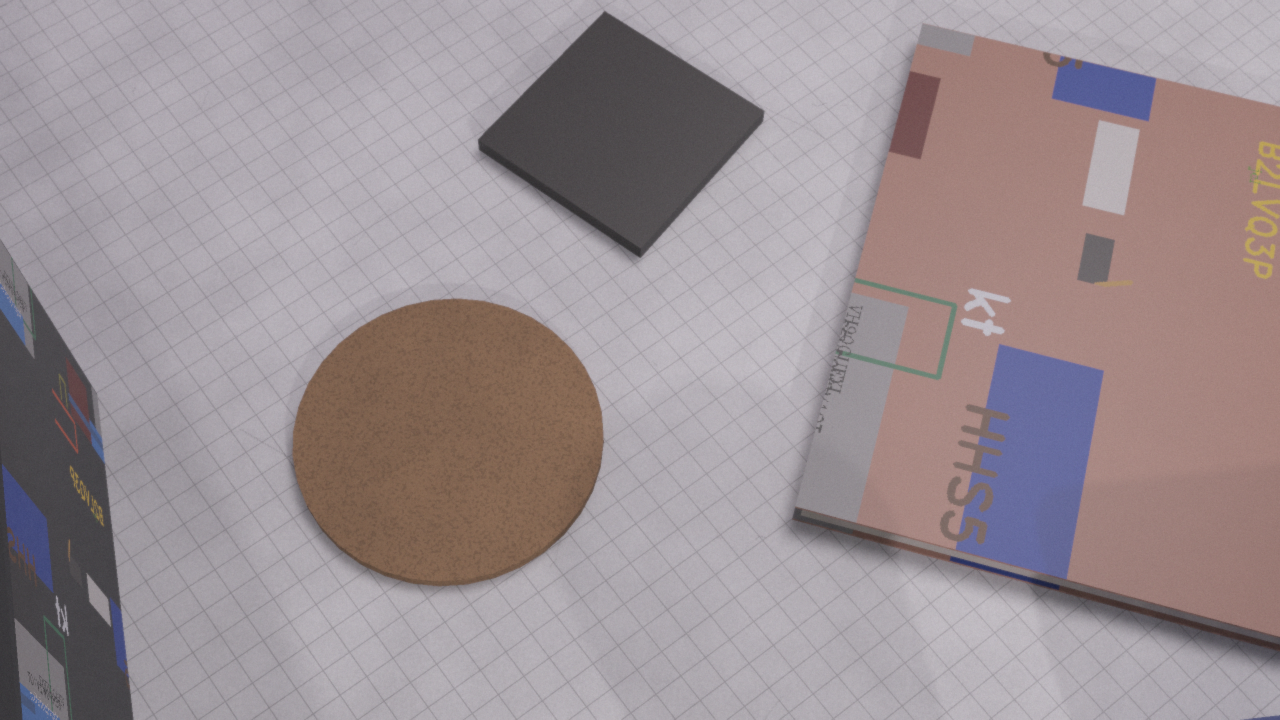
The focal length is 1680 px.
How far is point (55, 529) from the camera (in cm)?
39.0
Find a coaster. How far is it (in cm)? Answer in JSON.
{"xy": [448, 442], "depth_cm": 46.3}
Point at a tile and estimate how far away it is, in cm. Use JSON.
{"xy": [621, 132], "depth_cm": 50.9}
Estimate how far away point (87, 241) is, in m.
0.495
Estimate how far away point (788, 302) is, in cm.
48.9
